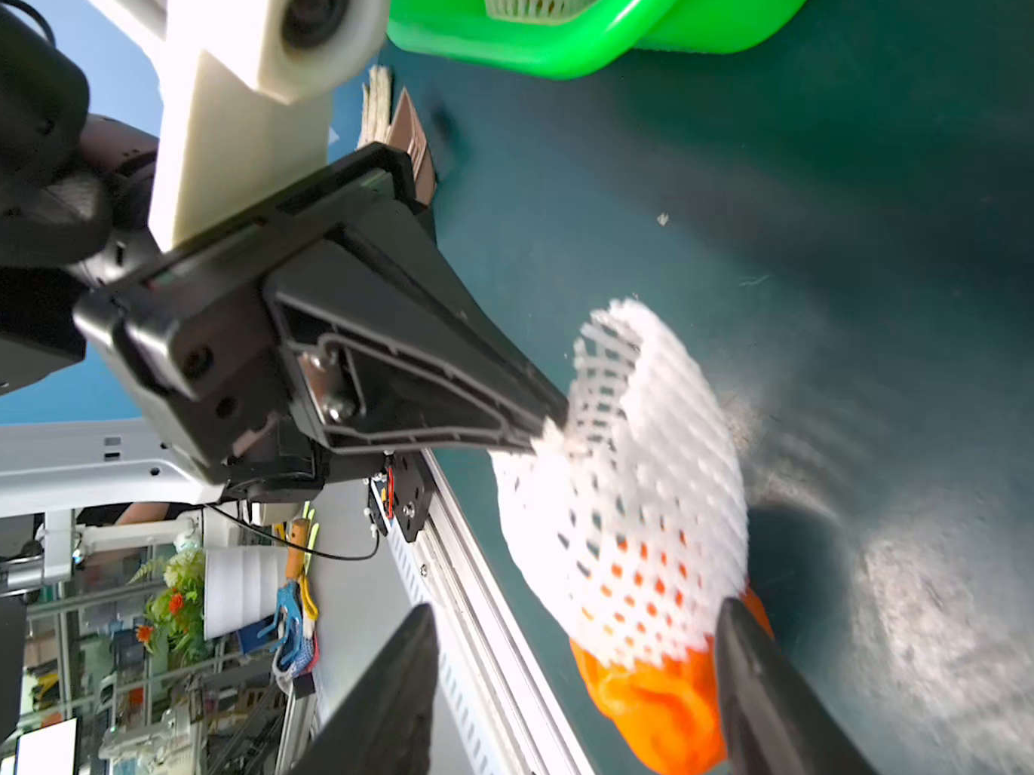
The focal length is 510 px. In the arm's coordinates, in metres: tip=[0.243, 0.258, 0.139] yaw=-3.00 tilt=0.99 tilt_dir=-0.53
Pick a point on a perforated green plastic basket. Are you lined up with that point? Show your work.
Perforated green plastic basket: pixel (657, 5)
Where the gripper would land if lowered vertically: (695, 592)
Gap right in the picture ≈ -0.009 m
Gap up in the picture ≈ 0.142 m
Picture right, in the arm's axes = (cos(yaw), sin(yaw)) = (cos(-3.00), sin(-3.00)) = (-0.990, -0.141)
Picture up, in the arm's axes = (-sin(yaw), cos(yaw)) = (0.141, -0.990)
Move = gap right × picture right + gap up × picture up = -0.009 × (-0.990, -0.141) + 0.142 × (0.141, -0.990) = (0.029, -0.139) m
New position = tip + move = (0.243, 0.258) + (0.029, -0.139) = (0.272, 0.119) m
Length of the move = √(0.029² + (-0.139)²) = 0.142 m
Lined up (within 0.02 m)? 0.142 ≥ 0.02, so no
